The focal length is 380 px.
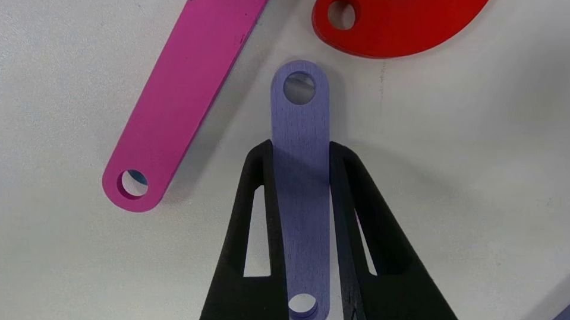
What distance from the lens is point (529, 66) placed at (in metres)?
0.13

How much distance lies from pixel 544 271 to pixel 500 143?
0.05m

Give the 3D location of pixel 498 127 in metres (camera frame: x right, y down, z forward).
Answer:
(0.072, -0.011, 0.132)

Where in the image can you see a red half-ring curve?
[409,16]

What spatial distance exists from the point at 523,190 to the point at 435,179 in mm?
32

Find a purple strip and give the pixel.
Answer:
(301, 132)

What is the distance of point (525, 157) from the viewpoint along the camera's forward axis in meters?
0.13

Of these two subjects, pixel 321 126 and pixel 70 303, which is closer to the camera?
pixel 321 126

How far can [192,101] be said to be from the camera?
4.62 inches

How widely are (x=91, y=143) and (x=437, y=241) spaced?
126mm

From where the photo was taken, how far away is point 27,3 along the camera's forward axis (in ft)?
0.39

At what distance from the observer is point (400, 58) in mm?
126

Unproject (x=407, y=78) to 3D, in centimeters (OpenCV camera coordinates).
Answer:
(4.0, -2.7, 12.8)

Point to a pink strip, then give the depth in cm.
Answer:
(195, 72), 11.6 cm

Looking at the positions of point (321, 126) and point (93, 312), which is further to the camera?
point (93, 312)

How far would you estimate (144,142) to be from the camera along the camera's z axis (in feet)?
0.39

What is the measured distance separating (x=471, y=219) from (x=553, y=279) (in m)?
0.04

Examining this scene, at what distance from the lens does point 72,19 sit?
119 mm

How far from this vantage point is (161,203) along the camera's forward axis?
13.2cm
